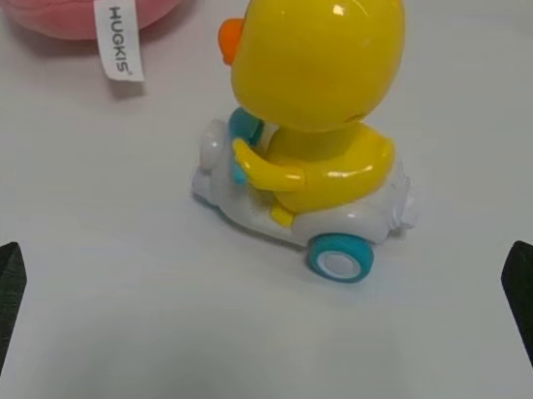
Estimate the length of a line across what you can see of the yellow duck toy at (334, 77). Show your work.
Actual size ≈ 5.0 cm
Endpoints: (234, 90), (397, 69)
Size in the image = sqrt((397 - 234)^2 + (90 - 69)^2) = 164 px
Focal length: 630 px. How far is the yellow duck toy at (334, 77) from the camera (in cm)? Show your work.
Depth = focal length * actual size / size in the image = 630 * 5.0 / 164 = 19.2 cm
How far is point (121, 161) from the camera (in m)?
0.308
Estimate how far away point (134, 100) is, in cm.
33.0
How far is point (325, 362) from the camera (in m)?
0.241
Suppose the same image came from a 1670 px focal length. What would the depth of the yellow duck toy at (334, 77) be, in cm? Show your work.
Depth = focal length * actual size / size in the image = 1670 * 5.0 / 164 = 50.9 cm
